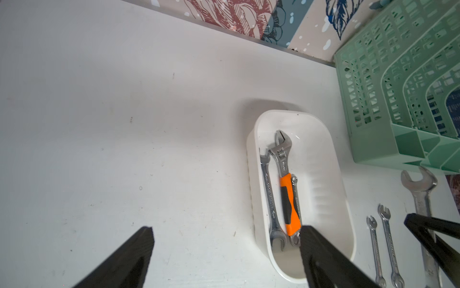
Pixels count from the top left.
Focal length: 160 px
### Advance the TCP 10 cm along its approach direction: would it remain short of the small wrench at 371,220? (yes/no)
Yes.

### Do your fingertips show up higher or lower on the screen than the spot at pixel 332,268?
Higher.

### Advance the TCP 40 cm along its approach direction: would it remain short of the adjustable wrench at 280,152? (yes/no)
No.

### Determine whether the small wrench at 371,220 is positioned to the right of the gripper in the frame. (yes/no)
Yes.

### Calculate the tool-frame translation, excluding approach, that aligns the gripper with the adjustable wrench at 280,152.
Right 11.2 cm, down 8.6 cm.

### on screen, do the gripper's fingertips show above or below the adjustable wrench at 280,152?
Below.

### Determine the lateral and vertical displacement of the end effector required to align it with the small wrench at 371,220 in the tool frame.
Right 32.8 cm, down 22.8 cm.

